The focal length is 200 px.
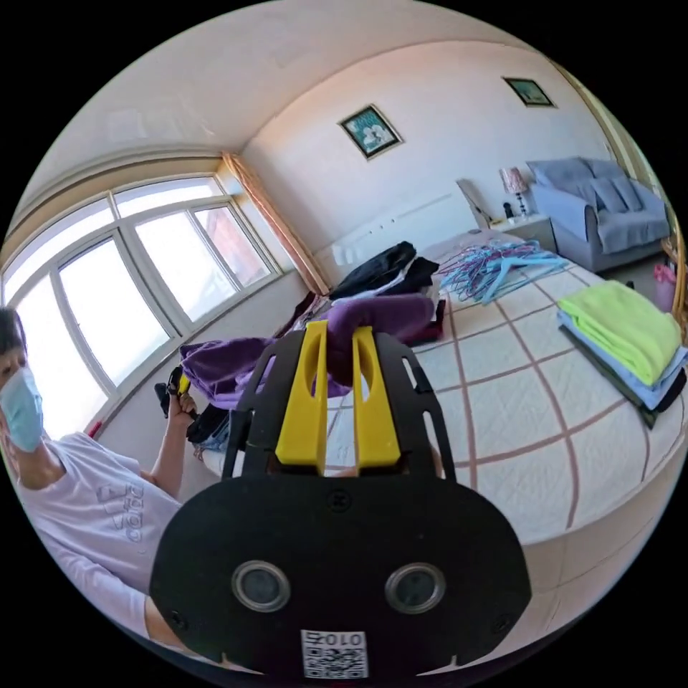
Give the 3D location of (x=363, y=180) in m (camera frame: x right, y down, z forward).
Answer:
(0.187, -1.728, 1.601)

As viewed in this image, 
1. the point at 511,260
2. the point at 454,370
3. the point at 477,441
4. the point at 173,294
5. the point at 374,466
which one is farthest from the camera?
the point at 173,294

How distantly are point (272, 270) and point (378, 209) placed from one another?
1330 mm

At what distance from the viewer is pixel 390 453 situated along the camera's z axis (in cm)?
6.2

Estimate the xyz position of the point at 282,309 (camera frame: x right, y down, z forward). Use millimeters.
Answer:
(-605, -415, 1855)

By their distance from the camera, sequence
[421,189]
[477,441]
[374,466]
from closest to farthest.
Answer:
[374,466]
[477,441]
[421,189]

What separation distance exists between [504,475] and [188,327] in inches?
70.80

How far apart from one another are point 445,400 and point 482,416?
0.094m

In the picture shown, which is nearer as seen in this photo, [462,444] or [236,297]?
[462,444]

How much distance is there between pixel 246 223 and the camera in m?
1.892

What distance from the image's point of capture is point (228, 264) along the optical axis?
1646 mm

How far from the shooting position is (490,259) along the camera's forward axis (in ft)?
2.258

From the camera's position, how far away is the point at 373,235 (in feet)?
6.229

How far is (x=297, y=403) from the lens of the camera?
0.247 feet

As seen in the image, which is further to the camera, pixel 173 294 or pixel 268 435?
pixel 173 294

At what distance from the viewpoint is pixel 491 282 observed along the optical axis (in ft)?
2.054

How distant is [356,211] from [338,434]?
7.057 feet

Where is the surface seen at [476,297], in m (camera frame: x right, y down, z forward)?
(0.492, -0.205, 0.646)

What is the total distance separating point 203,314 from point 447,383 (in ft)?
5.592

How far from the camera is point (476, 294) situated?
0.653 metres

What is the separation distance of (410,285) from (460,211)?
1730 millimetres

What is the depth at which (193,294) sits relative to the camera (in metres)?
1.353

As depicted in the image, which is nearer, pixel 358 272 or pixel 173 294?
pixel 358 272
